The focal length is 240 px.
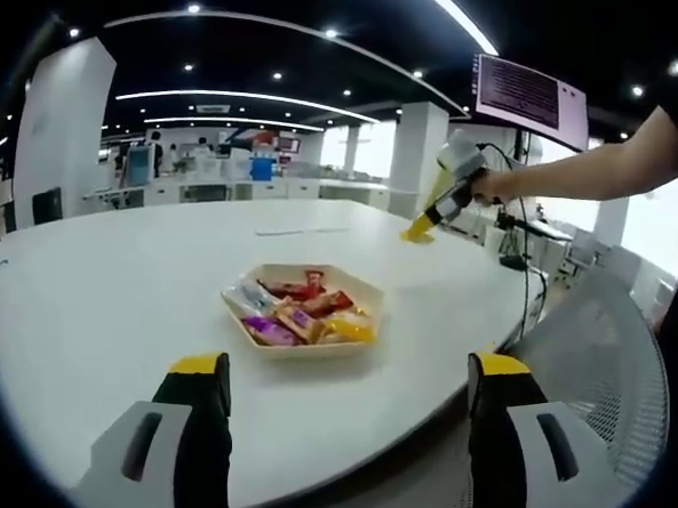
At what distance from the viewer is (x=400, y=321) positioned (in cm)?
32.6

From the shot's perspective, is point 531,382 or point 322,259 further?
point 322,259

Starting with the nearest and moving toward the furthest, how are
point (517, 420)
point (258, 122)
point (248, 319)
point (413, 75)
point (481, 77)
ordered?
1. point (517, 420)
2. point (248, 319)
3. point (481, 77)
4. point (413, 75)
5. point (258, 122)

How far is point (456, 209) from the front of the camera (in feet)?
1.129

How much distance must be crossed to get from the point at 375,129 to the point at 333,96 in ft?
4.154

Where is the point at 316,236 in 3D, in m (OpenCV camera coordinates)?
(-0.064, -0.048, 0.676)

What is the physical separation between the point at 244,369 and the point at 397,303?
255mm

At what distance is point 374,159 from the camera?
16.937 feet

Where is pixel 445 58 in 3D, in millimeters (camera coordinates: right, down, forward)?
(1424, -2686, 2255)

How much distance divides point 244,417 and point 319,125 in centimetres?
627.5

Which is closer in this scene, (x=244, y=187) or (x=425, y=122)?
(x=244, y=187)

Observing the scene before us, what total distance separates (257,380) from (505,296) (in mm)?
491

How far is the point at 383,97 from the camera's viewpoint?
13.627 ft

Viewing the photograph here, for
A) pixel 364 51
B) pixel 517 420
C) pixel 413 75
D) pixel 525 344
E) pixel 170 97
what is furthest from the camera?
pixel 170 97

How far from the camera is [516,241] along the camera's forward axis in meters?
0.677

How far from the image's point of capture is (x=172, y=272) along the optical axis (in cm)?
36.5

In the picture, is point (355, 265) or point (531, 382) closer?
point (531, 382)

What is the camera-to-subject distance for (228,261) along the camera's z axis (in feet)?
1.457

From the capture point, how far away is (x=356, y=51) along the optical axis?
102.41 inches

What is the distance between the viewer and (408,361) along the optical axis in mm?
250

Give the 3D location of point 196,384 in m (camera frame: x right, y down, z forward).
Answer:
(-0.057, 0.051, 0.073)

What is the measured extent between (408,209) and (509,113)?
3.576 metres

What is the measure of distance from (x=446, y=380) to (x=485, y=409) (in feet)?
0.617
